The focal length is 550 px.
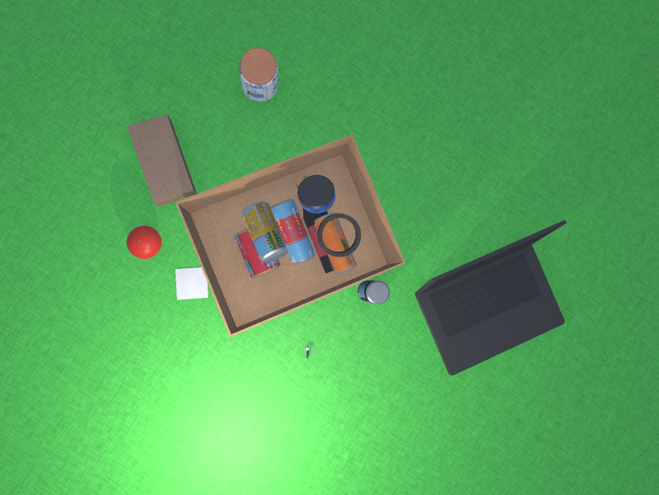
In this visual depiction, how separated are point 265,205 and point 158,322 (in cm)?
38.2

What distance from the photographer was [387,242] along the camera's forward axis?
125.6cm

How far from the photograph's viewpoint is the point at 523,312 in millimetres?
1369

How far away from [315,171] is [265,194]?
13.4 cm

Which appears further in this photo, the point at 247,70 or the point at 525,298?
the point at 525,298

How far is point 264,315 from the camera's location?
131.6 cm

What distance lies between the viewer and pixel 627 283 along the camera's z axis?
1.413m

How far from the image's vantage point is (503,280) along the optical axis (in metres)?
1.369

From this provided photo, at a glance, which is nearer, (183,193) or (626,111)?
(183,193)

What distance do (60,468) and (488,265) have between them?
1106 millimetres

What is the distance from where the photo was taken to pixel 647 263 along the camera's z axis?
4.662ft

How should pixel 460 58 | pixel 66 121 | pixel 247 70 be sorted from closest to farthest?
pixel 247 70, pixel 66 121, pixel 460 58

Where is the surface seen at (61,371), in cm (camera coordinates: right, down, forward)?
(-61.3, 28.3, 126.7)

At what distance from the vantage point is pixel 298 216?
3.837 ft

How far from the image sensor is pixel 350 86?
1372 millimetres

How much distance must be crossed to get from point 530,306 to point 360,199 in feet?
1.629

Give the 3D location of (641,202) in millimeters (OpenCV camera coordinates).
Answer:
(804, -116, 1429)
